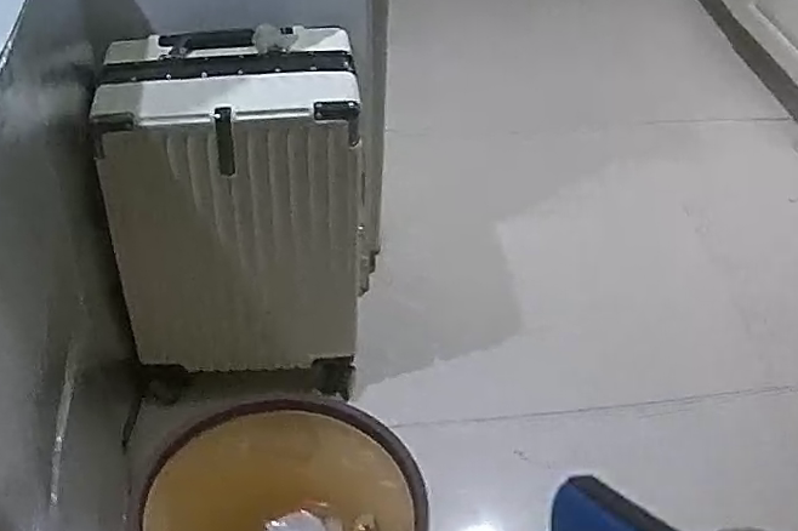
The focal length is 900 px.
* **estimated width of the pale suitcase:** 0.340 m
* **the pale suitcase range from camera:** 1.116 m
